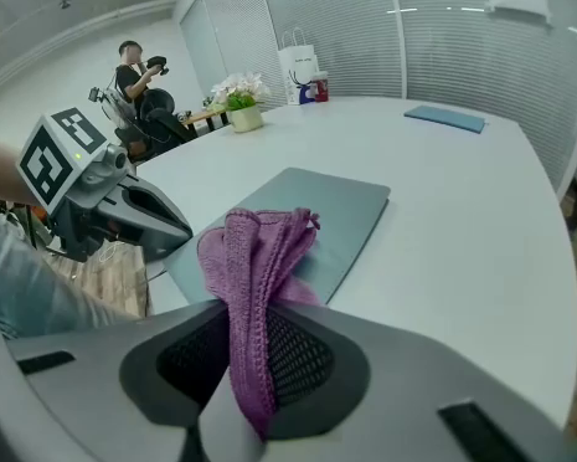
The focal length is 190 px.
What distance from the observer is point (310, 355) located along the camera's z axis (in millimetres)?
70

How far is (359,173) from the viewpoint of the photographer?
0.837 feet

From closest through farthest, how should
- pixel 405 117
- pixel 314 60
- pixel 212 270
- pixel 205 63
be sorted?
pixel 212 270, pixel 405 117, pixel 314 60, pixel 205 63

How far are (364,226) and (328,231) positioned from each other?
0.033 meters

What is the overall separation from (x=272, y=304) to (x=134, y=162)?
11.506ft

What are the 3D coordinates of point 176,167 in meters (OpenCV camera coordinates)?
(-0.297, -0.171, 0.426)

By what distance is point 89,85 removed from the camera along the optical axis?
54.72 inches

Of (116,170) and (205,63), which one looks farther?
(205,63)

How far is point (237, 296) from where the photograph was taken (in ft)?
0.313

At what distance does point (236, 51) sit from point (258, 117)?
201.4cm

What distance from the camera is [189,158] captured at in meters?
0.464

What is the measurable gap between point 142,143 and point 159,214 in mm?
3203

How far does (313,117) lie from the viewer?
559mm

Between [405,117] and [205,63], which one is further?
[205,63]

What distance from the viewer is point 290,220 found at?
4.82 inches

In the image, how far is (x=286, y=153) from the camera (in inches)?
13.78

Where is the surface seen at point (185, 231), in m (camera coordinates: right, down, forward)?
(-0.115, 0.003, 0.191)

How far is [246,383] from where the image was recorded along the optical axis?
0.086 metres

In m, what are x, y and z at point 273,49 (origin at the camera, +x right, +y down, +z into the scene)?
(-0.051, -1.693, 1.302)

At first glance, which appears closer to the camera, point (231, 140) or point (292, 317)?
point (292, 317)

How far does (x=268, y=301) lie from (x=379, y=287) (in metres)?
0.085

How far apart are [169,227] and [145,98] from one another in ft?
3.309

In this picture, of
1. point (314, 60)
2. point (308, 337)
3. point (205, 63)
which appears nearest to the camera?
point (308, 337)
